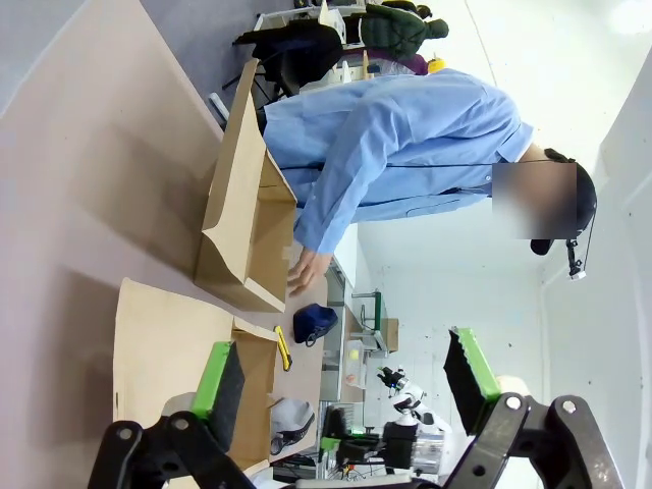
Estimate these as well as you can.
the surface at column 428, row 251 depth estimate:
3633 millimetres
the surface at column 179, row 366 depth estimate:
367 millimetres
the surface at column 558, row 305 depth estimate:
2969 millimetres
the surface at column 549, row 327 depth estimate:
3069 millimetres
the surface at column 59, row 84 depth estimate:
279 millimetres
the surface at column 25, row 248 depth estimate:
258 millimetres
